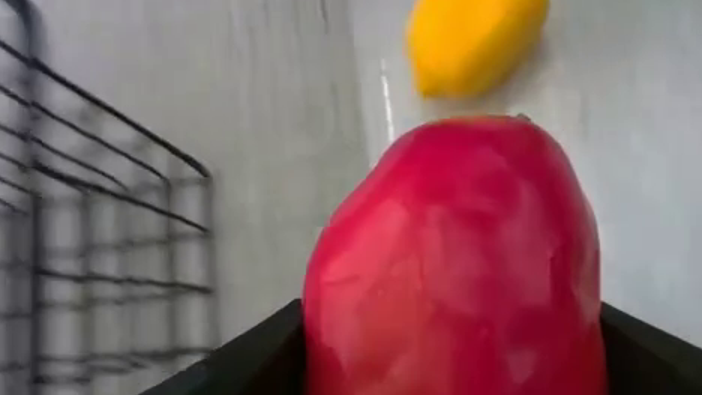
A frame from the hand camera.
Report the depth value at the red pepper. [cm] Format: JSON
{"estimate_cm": 8}
